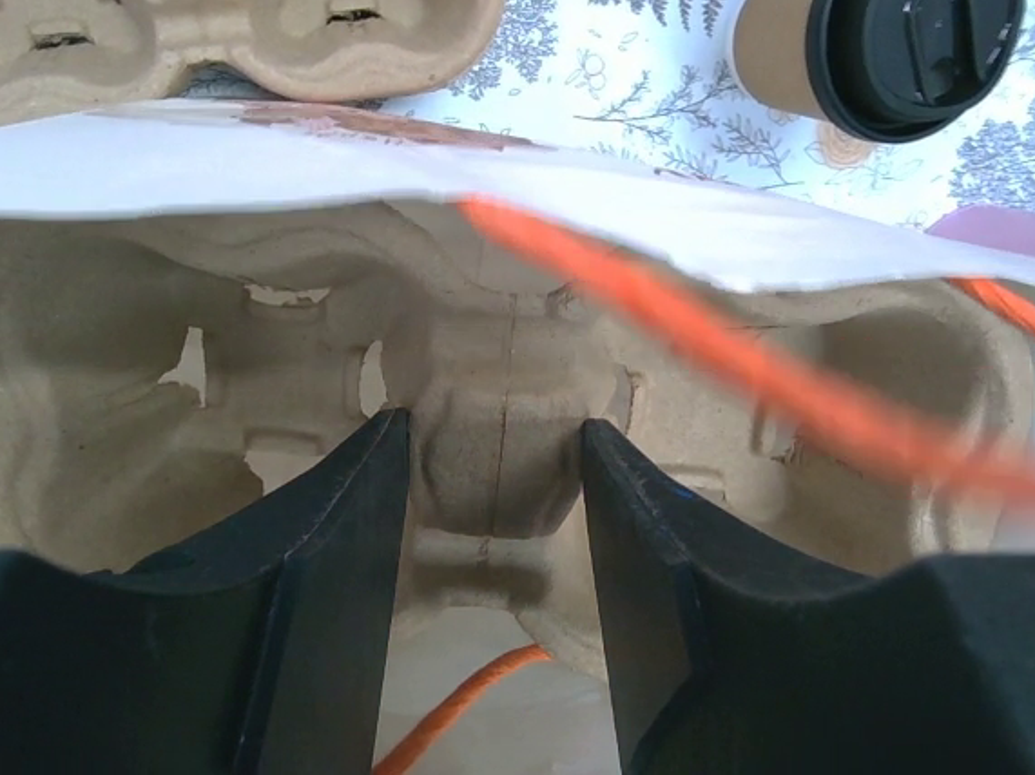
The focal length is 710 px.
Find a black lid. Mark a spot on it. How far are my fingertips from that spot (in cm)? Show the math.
Where the fingertips would meet: pixel (494, 433), depth ≈ 14.9 cm
Black lid: pixel (916, 15), depth ≈ 26.4 cm
Ahead = object depth - fingertip depth = 26.4 - 14.9 = 11.5 cm
Right of the fingertips ≈ 15.7 cm
Down from the fingertips ≈ -14.3 cm
Straight-line distance = √(ahead² + right² + down²) = √(11.5² + 15.7² + (-14.3)²) = 24.2 cm
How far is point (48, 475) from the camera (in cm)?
14.5
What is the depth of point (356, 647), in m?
0.10
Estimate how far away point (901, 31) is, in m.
0.26
